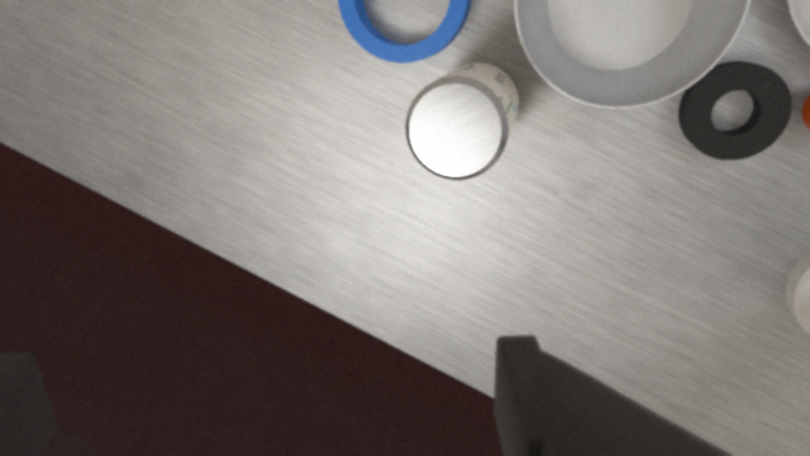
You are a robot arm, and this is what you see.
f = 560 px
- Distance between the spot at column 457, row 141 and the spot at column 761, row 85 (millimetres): 224mm
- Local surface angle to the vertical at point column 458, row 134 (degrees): 90 deg
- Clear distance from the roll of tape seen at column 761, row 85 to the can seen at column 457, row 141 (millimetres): 119mm
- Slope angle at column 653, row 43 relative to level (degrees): 0 deg
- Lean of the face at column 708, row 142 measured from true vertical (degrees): 90 deg
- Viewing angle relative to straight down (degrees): 25 deg
